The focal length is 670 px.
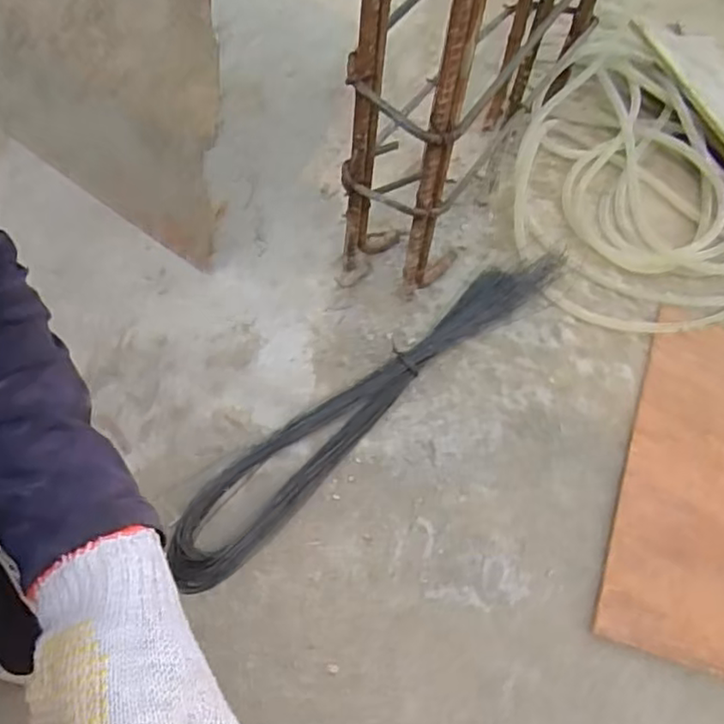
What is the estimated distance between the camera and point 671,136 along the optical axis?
29.67 inches

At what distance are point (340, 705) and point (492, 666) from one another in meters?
0.12

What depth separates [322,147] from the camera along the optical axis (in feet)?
2.53

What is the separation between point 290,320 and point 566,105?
16.24 inches

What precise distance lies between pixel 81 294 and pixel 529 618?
50.2 cm

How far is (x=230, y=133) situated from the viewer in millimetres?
752

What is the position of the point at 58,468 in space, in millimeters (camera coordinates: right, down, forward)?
(-134, 48, 290)

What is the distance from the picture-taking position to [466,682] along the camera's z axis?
0.48 meters

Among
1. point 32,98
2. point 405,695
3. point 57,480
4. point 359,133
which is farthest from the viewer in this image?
point 32,98

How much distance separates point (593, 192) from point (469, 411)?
11.65 inches

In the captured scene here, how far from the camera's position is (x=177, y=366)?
0.60 metres

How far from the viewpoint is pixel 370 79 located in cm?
48.5

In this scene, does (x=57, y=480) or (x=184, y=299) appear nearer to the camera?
(x=57, y=480)

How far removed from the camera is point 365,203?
1.938ft

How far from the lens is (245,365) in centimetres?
61.8

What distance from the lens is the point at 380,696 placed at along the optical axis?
476 mm

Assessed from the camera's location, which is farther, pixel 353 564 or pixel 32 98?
pixel 32 98

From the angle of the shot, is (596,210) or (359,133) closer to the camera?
(359,133)

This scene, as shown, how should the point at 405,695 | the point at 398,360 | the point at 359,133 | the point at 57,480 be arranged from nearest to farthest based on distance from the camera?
the point at 57,480
the point at 405,695
the point at 359,133
the point at 398,360

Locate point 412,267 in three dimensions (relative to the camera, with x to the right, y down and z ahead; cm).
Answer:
(4.4, -8.3, 60.8)

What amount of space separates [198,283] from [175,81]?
0.19 m

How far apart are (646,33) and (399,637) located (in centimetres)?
68.7

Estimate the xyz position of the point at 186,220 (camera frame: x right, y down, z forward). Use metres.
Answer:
(-0.168, -0.132, 0.646)
